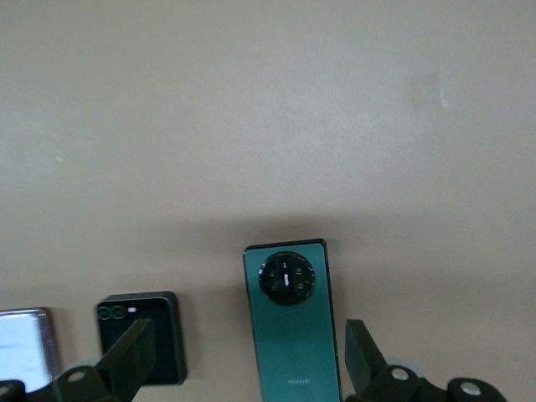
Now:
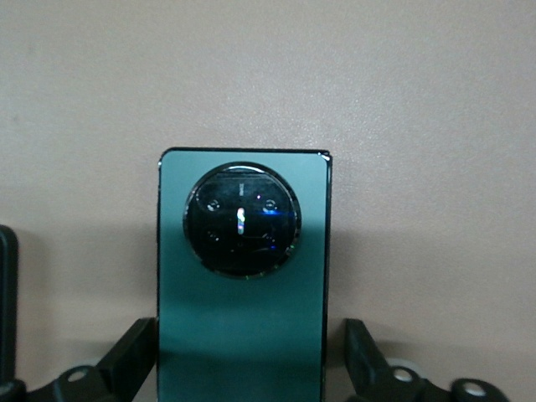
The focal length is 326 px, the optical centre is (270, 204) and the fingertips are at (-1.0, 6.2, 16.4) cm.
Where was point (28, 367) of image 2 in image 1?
[193, 366]
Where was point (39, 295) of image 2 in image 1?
[192, 326]
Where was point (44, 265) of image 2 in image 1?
[191, 309]
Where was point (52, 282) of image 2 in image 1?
[196, 318]
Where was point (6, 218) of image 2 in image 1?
[169, 287]
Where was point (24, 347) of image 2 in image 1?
[189, 356]
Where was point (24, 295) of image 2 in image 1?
[185, 327]
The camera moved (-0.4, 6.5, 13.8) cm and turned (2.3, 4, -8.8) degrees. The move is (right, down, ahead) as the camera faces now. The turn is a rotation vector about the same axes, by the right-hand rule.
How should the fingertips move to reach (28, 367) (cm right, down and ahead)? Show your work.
Same point in image 1: (193, 366)
Lens distortion: small
Corrected for the turn = (193, 366) rotated by (-2.3, -4, 8.8) degrees = (141, 370)
Parallax in x = 141 - 28 = 113 px
Pixels from centre = 141 - 270 = -129 px
Depth = (focal length * move right - pixels from centre * move ahead) / parallax = (326 * (-0.4) - (-129) * 13.8) / 113 = (-130.4 - (-1780.2)) / 113 = 1649.8 / 113 = 14.6 cm
Right of the camera ≈ -11.0 cm
Down from the camera ≈ 7.4 cm
From the fingertips = (right, down, depth) - fingertips = (-11.0, 7.4, 14.6) - (-1.0, 6.2, 16.4) = (-10.0, 1.2, -1.8) cm
Between the fingers? no
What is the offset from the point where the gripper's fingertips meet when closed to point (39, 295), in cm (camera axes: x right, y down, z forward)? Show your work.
Same point in image 1: (192, 326)
Lens distortion: small
Corrected for the turn = (192, 326) rotated by (-2.3, -4, 8.8) degrees = (147, 328)
Parallax in x = 147 - 39 = 108 px
Pixels from centre = 147 - 270 = -123 px
Depth = (focal length * move right - pixels from centre * move ahead) / parallax = (326 * (-0.4) - (-123) * 13.8) / 108 = (-130.4 - (-1697.4)) / 108 = 1567 / 108 = 14.5 cm
Right of the camera = (x - centre x) * depth / focal length = (39 - 270) * 14.5 / 326 = -10.3 cm
Down from the camera = (y - centre y) * depth / focal length = (295 - 204) * 14.5 / 326 = 4.0 cm
From the fingertips = (right, down, depth) - fingertips = (-10.3, 4.0, 14.5) - (-1.0, 6.2, 16.4) = (-9.3, -2.2, -1.9) cm
Between the fingers? no
